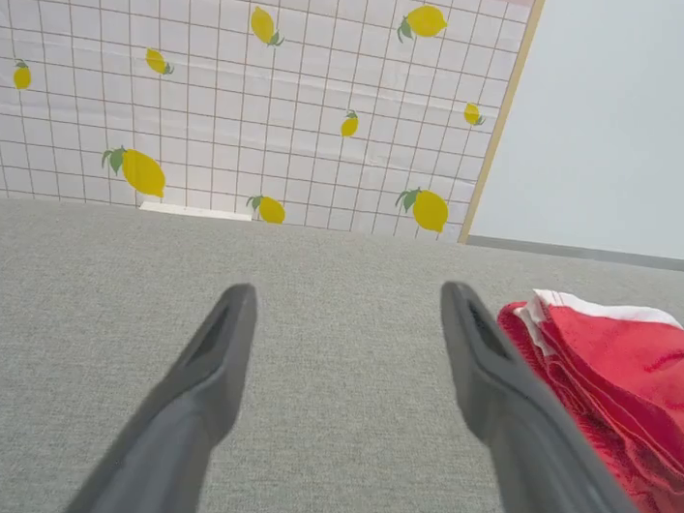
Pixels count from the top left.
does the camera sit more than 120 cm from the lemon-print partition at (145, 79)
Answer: No.
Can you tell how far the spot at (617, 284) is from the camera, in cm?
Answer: The depth is 48.1 cm.
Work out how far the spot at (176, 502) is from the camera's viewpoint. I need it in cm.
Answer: Around 6.7 cm.
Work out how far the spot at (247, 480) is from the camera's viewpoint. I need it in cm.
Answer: Roughly 21.7 cm.
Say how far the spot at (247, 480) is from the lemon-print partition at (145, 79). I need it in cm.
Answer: I get 81.3 cm.
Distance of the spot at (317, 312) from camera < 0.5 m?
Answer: Yes.
